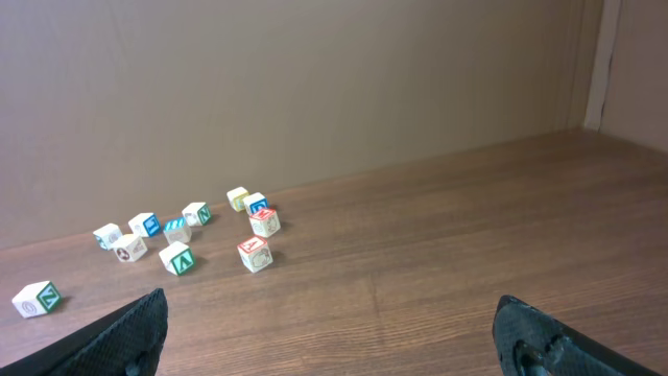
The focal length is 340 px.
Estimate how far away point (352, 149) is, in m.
0.626
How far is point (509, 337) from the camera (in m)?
0.086
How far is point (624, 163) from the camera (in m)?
0.496
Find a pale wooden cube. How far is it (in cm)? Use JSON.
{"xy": [38, 299], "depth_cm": 41.9}
